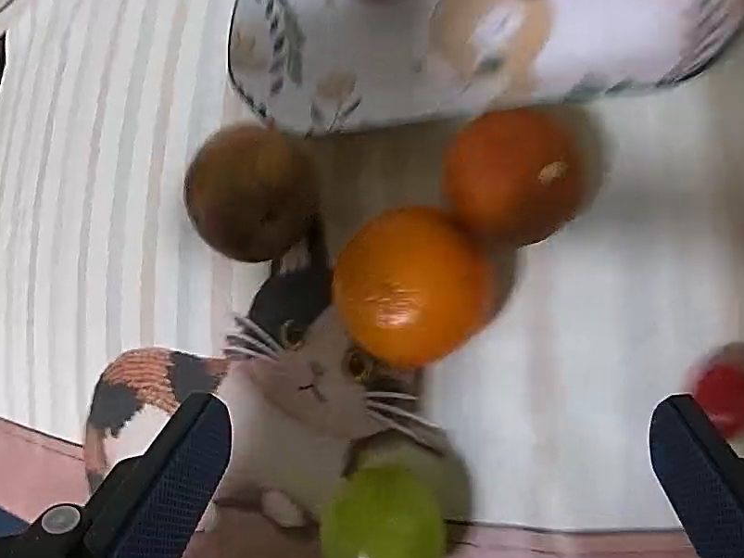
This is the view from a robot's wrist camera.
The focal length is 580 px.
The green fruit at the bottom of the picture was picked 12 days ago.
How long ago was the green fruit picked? 12 days ago
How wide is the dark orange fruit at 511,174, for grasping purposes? Around 5.7cm
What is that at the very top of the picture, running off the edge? A patterned tray or dish
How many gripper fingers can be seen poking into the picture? There are two gripper fingers.
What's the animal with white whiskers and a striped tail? A calico cat design
